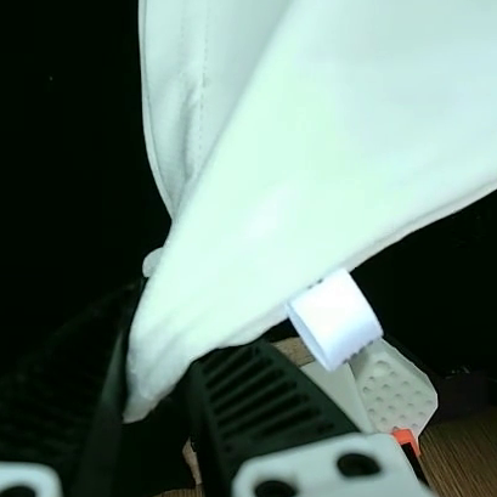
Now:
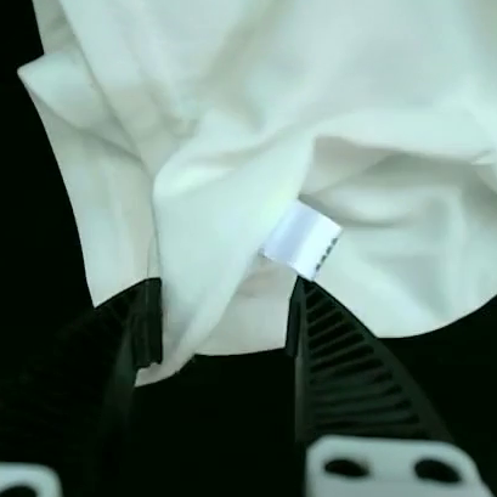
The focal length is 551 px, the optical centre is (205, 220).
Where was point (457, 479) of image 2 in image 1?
on the gripper
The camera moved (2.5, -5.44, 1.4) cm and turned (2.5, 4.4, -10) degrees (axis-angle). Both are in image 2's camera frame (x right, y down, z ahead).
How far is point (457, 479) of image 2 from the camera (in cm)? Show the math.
Same point in image 1: it moves with the camera, so can't triangulate
Estimated depth ≈ 7.4 cm
